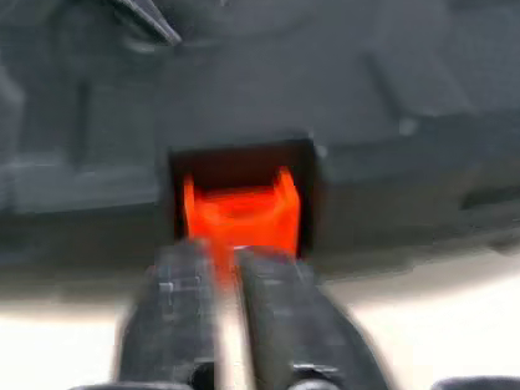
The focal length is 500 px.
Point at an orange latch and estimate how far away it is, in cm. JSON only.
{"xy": [259, 214], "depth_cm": 12.8}
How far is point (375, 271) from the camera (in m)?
0.15
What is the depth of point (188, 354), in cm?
6.6
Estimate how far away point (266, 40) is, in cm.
14.2
